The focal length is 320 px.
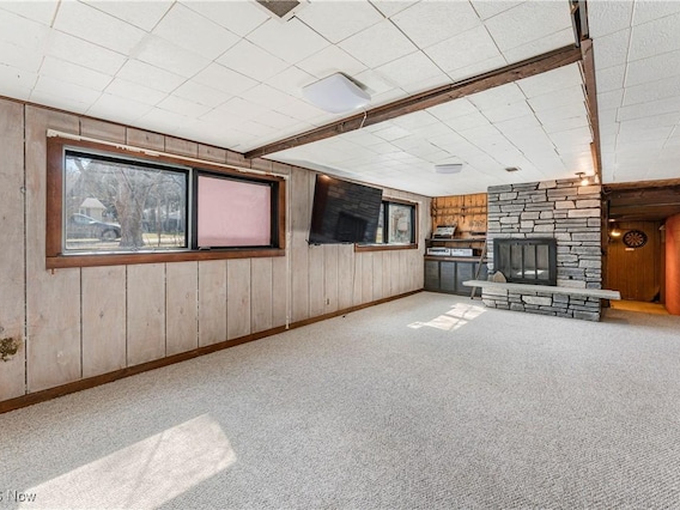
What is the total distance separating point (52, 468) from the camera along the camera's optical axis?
182cm

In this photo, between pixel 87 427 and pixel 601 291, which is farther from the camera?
pixel 601 291

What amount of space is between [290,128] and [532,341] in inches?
145

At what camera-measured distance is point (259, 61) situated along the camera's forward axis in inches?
73.6

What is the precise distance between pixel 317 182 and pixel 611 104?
124 inches

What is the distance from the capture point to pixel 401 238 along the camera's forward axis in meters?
6.94

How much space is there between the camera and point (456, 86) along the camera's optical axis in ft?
6.80

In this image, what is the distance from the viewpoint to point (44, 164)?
259 cm

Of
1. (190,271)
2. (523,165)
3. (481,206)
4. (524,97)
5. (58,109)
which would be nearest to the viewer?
(524,97)

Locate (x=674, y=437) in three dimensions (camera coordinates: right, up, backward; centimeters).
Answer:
(211, -115, -192)

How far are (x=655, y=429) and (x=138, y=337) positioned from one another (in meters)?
4.13

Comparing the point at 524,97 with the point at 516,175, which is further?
the point at 516,175

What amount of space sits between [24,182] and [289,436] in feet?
8.88

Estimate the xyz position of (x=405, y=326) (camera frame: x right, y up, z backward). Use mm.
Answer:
(952, -1027, -4559)

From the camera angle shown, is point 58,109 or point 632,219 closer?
point 58,109

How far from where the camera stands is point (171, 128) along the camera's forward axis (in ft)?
9.95

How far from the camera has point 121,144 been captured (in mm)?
2950

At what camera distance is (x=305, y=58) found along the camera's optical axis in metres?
1.81

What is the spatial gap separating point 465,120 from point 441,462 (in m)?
2.48

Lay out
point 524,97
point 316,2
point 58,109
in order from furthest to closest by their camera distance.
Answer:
point 58,109, point 524,97, point 316,2

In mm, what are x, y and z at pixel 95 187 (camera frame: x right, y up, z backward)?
(-2180, 605, -2942)

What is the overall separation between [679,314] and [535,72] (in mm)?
7576

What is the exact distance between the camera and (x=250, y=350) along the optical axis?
3692 mm
